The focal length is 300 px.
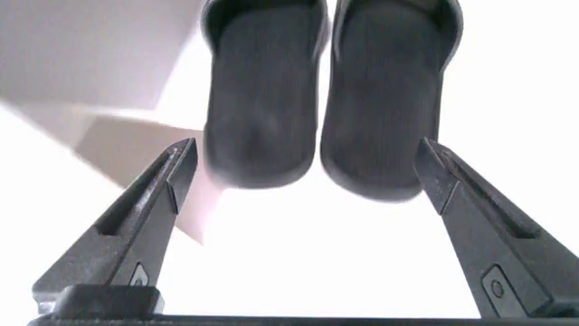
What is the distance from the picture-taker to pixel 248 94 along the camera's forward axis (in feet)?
0.706

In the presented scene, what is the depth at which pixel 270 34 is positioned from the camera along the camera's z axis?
8.69 inches

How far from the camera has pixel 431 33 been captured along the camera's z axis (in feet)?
0.699

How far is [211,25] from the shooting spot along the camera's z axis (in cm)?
22.3

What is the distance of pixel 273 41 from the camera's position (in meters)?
0.220

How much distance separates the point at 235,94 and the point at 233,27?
54mm

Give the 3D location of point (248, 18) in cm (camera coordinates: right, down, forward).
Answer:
(-3.0, -10.9, 22.5)

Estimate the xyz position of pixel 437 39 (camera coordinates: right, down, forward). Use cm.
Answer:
(10.8, -8.9, 21.3)

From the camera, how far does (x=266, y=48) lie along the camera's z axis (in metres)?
0.219

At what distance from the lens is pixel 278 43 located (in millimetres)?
219

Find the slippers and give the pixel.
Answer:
[312,100]

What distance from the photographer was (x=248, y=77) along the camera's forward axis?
0.714ft
